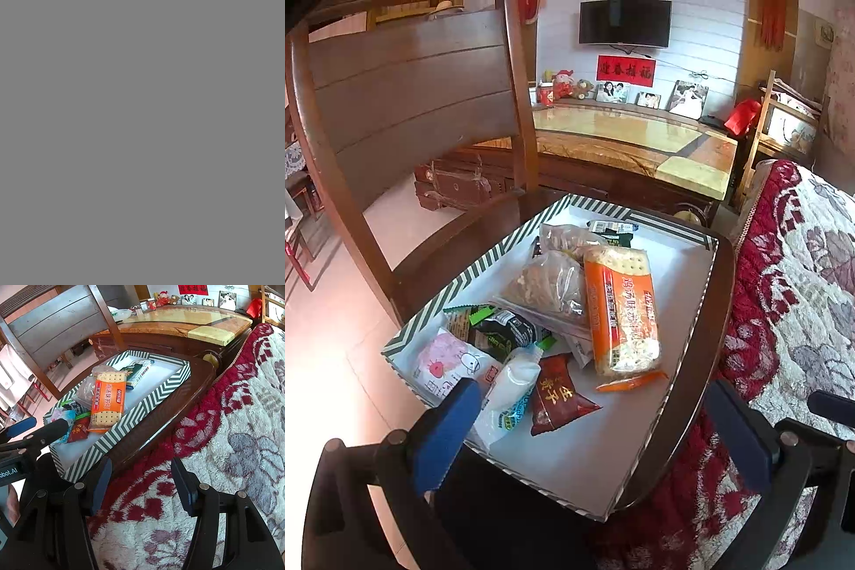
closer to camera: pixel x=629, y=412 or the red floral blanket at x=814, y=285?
Pixel x=629, y=412.
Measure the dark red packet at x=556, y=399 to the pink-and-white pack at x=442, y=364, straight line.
Around 9.3 centimetres.
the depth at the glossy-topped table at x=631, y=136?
Around 75.6 centimetres.
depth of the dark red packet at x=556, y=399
Around 17.6 centimetres.
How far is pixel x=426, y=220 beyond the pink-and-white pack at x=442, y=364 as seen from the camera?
Around 107.9 centimetres.
